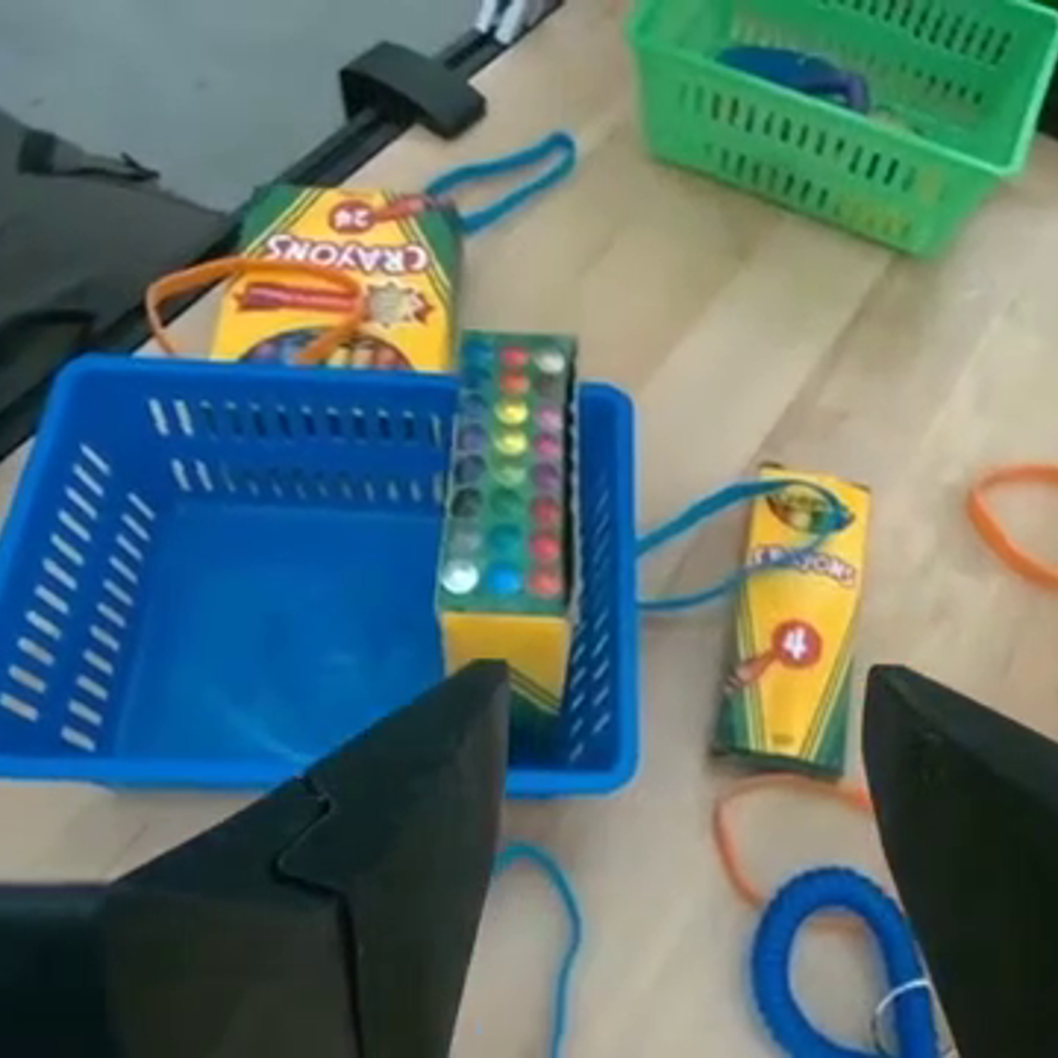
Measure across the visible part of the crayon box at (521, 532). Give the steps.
True span ≈ 2.6 cm
Edges: (443, 529), (572, 534)
Span in pixels = sqrt((572 - 443)^2 + (534 - 529)^2) = 129 px
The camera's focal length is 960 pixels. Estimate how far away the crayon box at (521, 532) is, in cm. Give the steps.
Distance from the camera = focal length * true span / span in pixels = 960 * 2.6 / 129 = 19.3 cm
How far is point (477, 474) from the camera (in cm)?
19.7
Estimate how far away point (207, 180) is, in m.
1.485
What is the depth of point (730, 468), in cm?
32.7
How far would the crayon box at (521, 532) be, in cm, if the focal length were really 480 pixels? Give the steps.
Distance from the camera = focal length * true span / span in pixels = 480 * 2.6 / 129 = 9.7 cm
